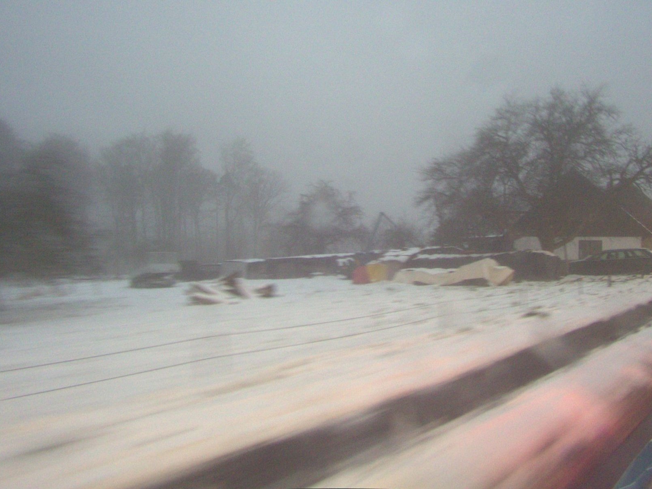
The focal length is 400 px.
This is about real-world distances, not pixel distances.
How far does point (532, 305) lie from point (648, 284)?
7746mm

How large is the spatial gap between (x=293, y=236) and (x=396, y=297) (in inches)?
1326

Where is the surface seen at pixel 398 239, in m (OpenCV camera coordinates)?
(6.18, -0.39, 33.93)

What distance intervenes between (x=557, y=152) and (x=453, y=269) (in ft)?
24.0

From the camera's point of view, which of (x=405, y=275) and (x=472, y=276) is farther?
(x=405, y=275)

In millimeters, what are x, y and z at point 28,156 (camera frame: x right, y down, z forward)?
(-9384, -2680, 13076)

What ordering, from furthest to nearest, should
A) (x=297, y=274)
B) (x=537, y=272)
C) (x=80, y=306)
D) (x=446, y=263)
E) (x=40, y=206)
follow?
(x=297, y=274) → (x=446, y=263) → (x=537, y=272) → (x=80, y=306) → (x=40, y=206)

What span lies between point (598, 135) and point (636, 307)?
1304 cm

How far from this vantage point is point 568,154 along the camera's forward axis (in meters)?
19.7

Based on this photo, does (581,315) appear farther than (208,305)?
No

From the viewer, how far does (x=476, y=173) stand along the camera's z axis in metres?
21.4

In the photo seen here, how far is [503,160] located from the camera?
2212 cm

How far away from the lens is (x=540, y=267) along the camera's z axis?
736 inches

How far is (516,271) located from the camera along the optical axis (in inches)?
664

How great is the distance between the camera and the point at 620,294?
9.62 meters

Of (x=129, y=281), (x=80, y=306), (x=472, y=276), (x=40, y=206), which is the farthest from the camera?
(x=129, y=281)

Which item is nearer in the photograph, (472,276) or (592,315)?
(592,315)

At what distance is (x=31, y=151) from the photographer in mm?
13153

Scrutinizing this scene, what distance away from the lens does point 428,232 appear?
37.8 m

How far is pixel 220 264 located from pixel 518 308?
30.9m

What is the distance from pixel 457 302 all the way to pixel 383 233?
26.8 metres

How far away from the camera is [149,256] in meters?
24.2

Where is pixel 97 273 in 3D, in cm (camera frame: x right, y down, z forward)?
(-824, 101, 1492)
